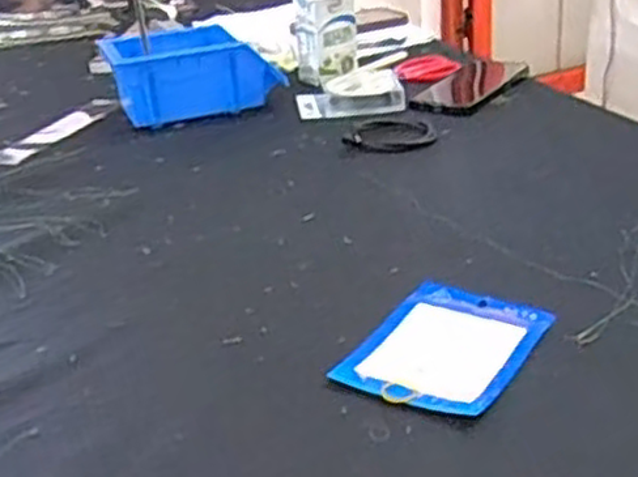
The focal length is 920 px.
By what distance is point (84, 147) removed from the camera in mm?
948

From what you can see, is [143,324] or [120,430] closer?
[120,430]

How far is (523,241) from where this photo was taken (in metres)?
0.701

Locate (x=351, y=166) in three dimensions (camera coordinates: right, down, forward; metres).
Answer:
(0.029, -0.066, 0.842)

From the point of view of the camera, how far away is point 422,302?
619 millimetres

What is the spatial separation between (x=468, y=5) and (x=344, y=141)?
1.843m

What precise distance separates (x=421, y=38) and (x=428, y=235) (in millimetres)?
527

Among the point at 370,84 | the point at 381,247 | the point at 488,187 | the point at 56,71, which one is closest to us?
the point at 381,247

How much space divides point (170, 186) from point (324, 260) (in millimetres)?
213

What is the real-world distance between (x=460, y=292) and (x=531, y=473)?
0.596ft

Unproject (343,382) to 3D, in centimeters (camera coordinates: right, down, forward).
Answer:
(1.5, 8.6, 55.3)

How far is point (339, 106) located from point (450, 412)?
1.782 ft

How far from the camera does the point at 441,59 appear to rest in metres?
1.087

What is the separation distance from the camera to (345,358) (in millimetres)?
577

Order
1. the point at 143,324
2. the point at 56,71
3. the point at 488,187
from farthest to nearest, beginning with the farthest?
the point at 56,71 > the point at 488,187 > the point at 143,324

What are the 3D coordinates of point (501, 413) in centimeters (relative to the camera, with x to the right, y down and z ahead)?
(10.3, 9.9, 51.9)

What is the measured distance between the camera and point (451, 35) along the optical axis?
8.542 feet

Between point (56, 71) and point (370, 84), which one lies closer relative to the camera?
point (370, 84)

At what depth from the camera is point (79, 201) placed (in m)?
0.823

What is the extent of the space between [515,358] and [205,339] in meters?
0.200

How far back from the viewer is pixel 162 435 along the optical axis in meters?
0.516

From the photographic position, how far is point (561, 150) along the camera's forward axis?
0.851 m
